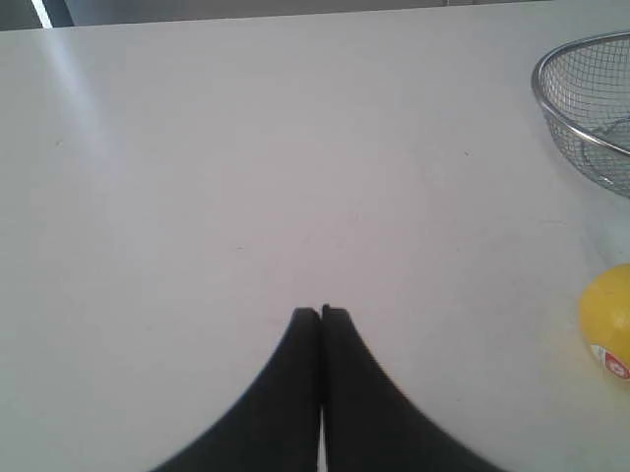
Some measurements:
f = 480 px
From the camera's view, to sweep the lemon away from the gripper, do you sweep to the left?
no
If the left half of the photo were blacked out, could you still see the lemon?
yes
